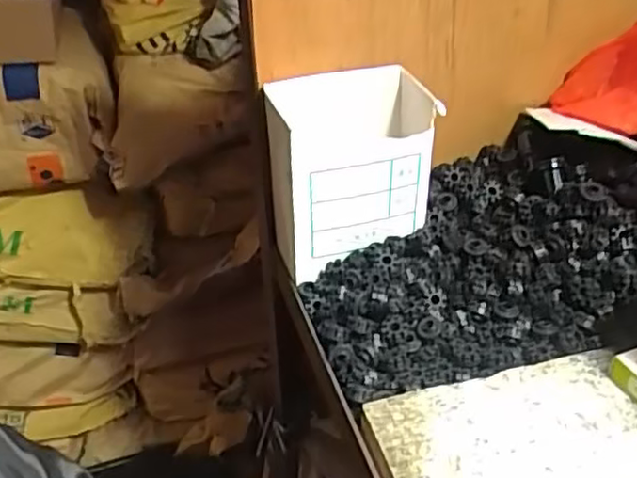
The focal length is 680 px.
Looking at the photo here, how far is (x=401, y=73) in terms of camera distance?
559mm

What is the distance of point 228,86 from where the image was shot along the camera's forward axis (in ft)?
3.270

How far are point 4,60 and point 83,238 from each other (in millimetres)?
287

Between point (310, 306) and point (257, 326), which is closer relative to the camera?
point (310, 306)

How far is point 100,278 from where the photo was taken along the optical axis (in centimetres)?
105.4

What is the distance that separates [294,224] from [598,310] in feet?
0.760

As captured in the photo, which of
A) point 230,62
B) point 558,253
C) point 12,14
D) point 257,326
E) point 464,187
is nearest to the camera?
point 558,253

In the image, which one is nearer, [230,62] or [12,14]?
[12,14]

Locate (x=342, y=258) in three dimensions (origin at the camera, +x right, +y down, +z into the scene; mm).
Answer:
(19, 16, 558)

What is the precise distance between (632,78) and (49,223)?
81.9cm

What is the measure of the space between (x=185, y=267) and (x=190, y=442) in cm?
39.4

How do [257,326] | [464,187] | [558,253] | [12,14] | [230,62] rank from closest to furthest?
[558,253] < [464,187] < [12,14] < [230,62] < [257,326]

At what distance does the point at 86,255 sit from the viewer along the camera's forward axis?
3.432 feet

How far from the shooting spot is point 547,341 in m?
0.486

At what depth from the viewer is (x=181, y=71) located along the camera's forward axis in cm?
100.1

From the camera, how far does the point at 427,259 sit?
0.545m

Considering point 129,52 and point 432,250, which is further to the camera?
point 129,52

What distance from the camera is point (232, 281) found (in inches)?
46.10

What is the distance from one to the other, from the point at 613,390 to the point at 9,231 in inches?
34.31

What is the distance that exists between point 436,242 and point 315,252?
98mm

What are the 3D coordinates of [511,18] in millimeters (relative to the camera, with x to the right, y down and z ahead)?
(161, -184, 567)

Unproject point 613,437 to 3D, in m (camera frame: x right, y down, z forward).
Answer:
(0.179, 0.120, 0.414)

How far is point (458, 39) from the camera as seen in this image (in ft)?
1.861
